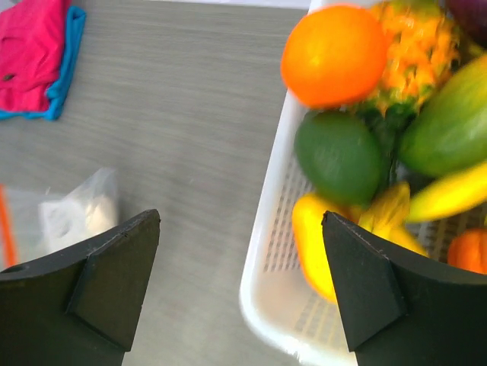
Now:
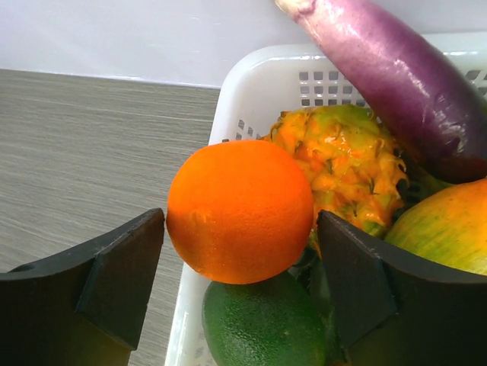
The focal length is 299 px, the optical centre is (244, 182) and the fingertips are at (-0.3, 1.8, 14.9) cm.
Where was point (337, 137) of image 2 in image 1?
[407, 16]
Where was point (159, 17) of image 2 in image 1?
out of view
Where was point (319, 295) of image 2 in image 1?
[378, 144]
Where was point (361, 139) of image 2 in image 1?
[426, 18]
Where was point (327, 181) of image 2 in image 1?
[395, 51]
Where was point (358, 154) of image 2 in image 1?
[421, 30]
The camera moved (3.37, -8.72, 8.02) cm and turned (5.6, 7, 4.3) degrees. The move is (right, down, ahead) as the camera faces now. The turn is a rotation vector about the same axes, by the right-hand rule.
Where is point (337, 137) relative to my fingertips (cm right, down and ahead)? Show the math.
Match in image 1: (407, 16)
Lens distortion: small
Corrected for the turn = (407, 16) rotated by (-5.6, -7, -4.3) degrees = (346, 51)
Disparity in y = 51 − 137 = -86 px
Pixels from centre = 51 − 182 = -131 px
Depth = (focal length × move down − pixels from centre × move ahead) / disparity = (299 × (-8.72) − (-131) × 8.02) / (-86) = (-2607.28 − (-1050.62)) / (-86) = -1556.66 / (-86) = 18.1 cm
Right of the camera = (x − centre x) × depth / focal length = (337 − 244) × 18.1 / 299 = 5.6 cm
Down from the camera = (y − centre y) × depth / focal length = (137 − 182) × 18.1 / 299 = -2.7 cm
From the fingertips = (right, down, depth) − fingertips = (5.6, -2.7, 18.1) − (-0.3, 1.8, 14.9) = (5.9, -4.5, 3.2) cm
Would the fingertips close on that exact spot? no
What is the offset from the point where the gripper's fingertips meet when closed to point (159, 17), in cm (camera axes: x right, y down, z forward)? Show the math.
Match in image 1: out of view, so can't triangulate
Estimated depth ≈ 24.3 cm
Right of the camera = (x − centre x) × depth / focal length = (159 − 244) × 24.3 / 299 = -6.9 cm
Down from the camera = (y − centre y) × depth / focal length = (17 − 182) × 24.3 / 299 = -13.4 cm
From the fingertips = (right, down, depth) − fingertips = (-6.9, -13.4, 24.3) − (-0.3, 1.8, 14.9) = (-6.6, -15.2, 9.4) cm
Would the fingertips close on that exact spot? no
